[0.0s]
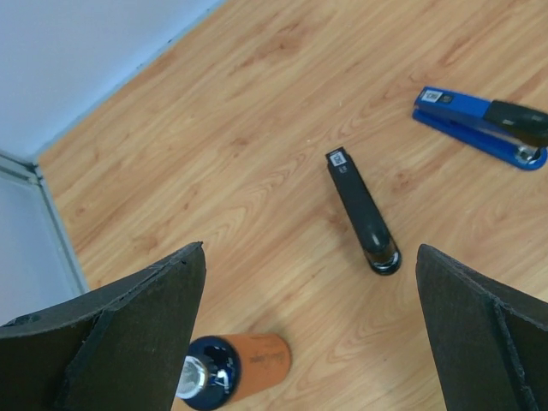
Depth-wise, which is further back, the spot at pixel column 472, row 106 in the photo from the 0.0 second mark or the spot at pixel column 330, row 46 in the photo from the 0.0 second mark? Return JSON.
{"estimate": "spot at pixel column 330, row 46 in the photo from the 0.0 second mark"}

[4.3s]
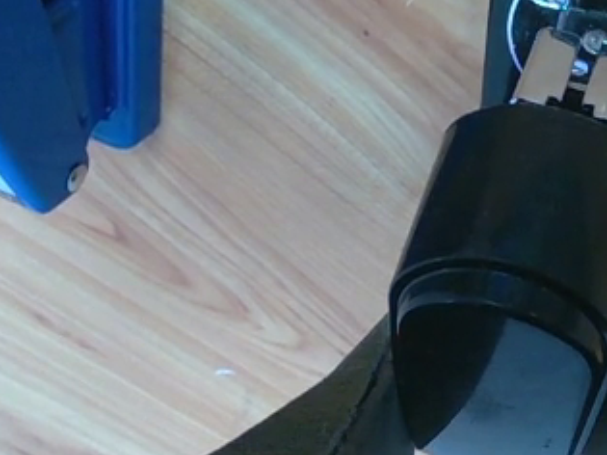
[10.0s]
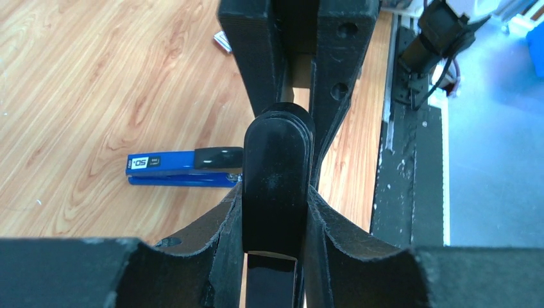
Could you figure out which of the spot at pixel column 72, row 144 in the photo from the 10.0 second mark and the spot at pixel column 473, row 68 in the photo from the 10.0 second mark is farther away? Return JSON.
{"estimate": "spot at pixel column 473, row 68 in the photo from the 10.0 second mark"}

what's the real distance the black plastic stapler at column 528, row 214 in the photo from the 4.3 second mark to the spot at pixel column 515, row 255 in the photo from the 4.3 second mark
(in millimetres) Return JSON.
{"estimate_mm": 6}

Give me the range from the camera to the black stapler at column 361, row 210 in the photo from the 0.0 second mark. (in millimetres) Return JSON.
{"estimate_mm": 361}

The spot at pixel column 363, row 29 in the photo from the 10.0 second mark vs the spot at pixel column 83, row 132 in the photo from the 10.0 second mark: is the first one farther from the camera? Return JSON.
{"estimate": false}

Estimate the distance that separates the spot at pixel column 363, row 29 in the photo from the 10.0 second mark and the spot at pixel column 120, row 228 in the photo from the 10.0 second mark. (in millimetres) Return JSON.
{"estimate_mm": 335}

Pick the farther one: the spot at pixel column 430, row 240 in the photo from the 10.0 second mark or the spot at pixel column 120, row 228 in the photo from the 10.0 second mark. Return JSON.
{"estimate": "spot at pixel column 430, row 240 in the photo from the 10.0 second mark"}

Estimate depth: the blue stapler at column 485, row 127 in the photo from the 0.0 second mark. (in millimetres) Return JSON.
{"estimate_mm": 360}

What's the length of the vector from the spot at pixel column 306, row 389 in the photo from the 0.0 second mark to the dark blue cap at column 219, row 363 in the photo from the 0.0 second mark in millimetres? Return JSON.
{"estimate_mm": 145}

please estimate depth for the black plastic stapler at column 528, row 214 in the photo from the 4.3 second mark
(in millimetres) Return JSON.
{"estimate_mm": 102}

